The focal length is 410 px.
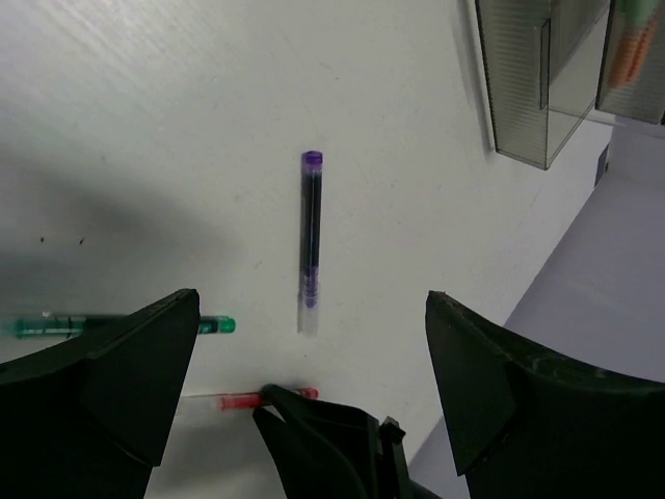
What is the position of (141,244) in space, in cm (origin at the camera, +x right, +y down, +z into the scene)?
(-8.4, -0.4, 18.7)

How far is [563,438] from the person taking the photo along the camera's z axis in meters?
0.062

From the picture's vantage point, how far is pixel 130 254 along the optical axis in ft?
0.609

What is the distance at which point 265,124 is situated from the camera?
0.204 m

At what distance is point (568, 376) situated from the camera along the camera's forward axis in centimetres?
7.1

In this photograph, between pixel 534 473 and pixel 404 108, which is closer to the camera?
pixel 534 473

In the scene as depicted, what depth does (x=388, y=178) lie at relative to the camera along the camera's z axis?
11.64 inches

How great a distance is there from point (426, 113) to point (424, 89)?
0.062 feet

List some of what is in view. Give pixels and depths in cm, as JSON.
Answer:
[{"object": "green pen", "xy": [213, 325], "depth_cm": 23.5}, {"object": "purple pen", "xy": [310, 239], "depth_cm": 25.9}]

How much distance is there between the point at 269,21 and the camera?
0.591 feet

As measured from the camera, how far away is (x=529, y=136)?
336mm

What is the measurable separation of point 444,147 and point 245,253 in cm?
19.2

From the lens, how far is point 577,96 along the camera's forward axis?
36.8cm

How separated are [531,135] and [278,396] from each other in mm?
290

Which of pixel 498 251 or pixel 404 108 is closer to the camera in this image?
pixel 404 108

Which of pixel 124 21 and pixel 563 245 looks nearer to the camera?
pixel 124 21

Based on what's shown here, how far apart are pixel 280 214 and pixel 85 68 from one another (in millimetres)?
121

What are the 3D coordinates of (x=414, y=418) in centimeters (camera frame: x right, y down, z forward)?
(14.0, 25.8, 63.6)
